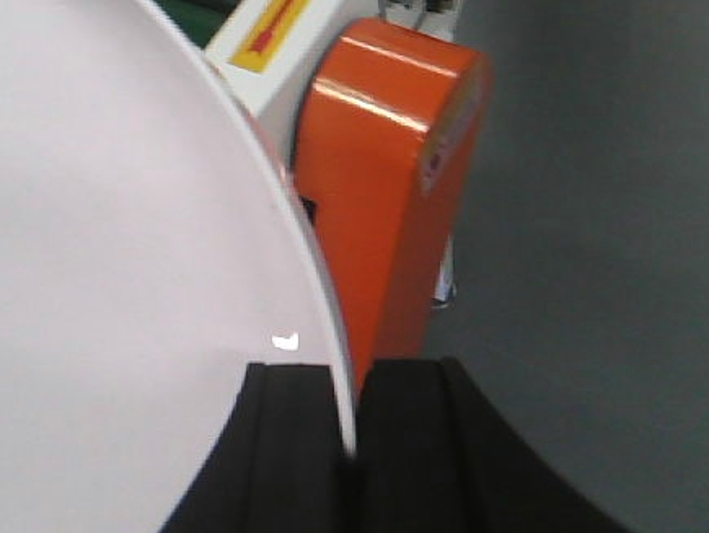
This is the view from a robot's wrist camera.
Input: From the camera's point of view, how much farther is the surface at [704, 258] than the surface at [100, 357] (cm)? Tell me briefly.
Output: The surface at [704, 258] is farther from the camera than the surface at [100, 357] by 108.2 cm.
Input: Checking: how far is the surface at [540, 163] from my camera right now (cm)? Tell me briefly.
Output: The z-distance from the camera to the surface at [540, 163] is 133.9 cm.
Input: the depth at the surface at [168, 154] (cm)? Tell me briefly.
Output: Along the camera's viewing axis, the surface at [168, 154] is 14.5 cm out.
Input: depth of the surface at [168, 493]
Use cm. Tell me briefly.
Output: The estimated depth of the surface at [168, 493] from the camera is 15.6 cm.
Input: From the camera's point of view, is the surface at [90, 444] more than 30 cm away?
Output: No.
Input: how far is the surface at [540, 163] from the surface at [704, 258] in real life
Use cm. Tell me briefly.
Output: distance from the surface at [704, 258] to the surface at [540, 163] is roughly 29.1 cm
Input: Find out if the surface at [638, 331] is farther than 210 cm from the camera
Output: No.
